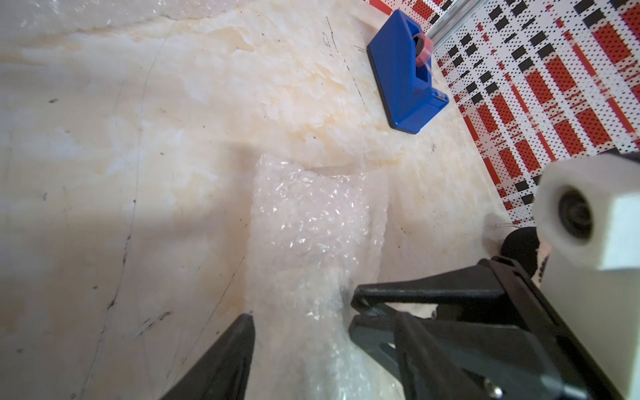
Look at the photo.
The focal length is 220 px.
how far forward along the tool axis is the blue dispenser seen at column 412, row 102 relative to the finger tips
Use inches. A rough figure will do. 10in
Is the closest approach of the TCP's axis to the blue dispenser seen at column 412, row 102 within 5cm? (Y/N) N
